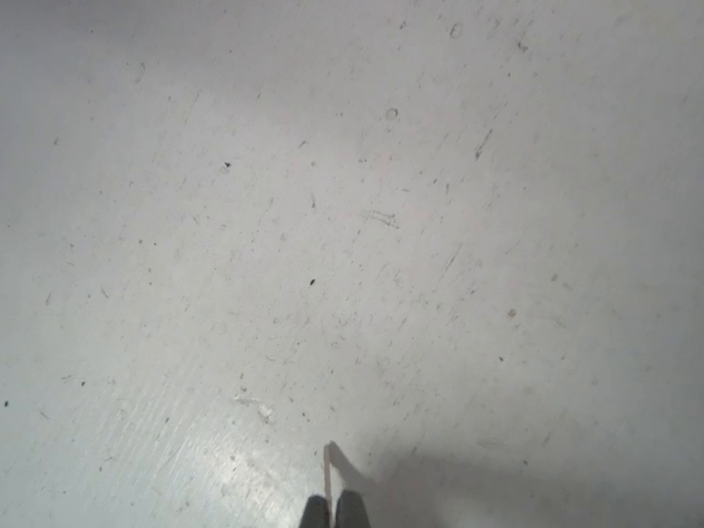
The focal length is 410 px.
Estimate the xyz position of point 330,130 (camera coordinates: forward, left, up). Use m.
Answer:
(0.137, 0.007, 0.041)

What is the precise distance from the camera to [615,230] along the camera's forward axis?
0.107m

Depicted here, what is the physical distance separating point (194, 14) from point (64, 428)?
16.1cm

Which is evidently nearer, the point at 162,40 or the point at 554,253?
the point at 554,253

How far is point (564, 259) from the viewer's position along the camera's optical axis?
0.354 ft

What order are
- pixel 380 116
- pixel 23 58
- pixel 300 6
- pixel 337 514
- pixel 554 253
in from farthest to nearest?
pixel 23 58 → pixel 300 6 → pixel 380 116 → pixel 554 253 → pixel 337 514

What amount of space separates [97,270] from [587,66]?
175 millimetres

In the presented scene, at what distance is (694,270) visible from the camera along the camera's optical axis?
0.329 ft

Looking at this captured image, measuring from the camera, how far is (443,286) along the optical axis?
4.49 inches

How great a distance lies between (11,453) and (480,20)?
0.220 meters

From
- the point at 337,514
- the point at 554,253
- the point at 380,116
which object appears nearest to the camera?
the point at 337,514

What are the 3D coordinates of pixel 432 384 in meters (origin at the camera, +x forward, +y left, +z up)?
(0.108, -0.021, -0.031)

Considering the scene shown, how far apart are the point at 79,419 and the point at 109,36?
157 millimetres

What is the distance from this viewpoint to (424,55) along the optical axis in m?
0.134

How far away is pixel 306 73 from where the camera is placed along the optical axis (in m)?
0.145

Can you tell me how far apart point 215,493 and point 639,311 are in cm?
12.5

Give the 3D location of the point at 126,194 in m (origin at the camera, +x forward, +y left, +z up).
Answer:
(0.157, 0.090, 0.025)

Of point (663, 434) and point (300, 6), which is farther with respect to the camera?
point (300, 6)

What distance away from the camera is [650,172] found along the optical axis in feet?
0.355

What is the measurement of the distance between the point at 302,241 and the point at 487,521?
0.287 feet

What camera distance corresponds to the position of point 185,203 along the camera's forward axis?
5.78 inches

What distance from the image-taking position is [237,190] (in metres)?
0.141

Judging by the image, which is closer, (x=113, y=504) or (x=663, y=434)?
(x=663, y=434)
